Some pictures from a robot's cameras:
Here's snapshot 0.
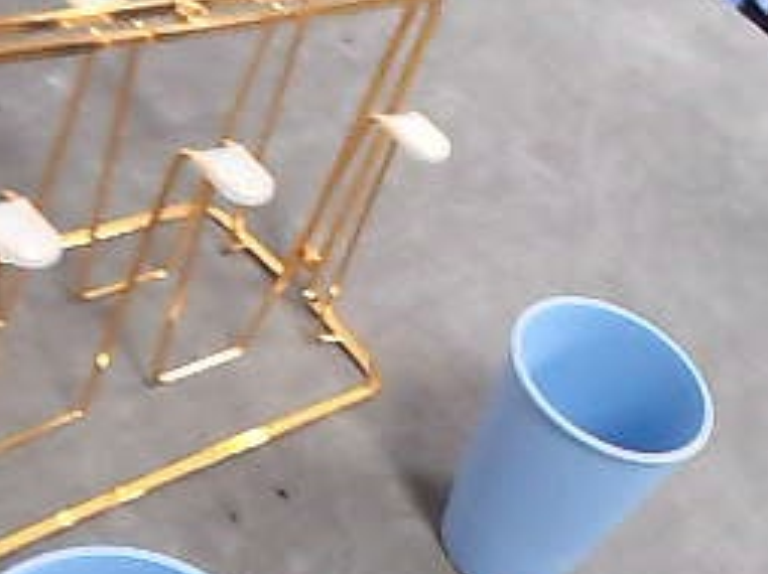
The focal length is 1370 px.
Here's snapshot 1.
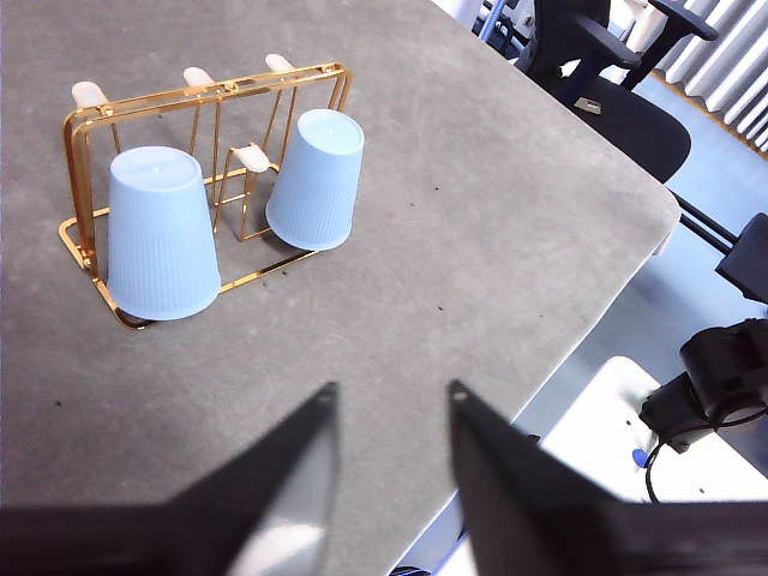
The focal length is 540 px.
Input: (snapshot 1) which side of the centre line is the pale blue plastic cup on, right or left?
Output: left
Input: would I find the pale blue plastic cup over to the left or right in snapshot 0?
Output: right
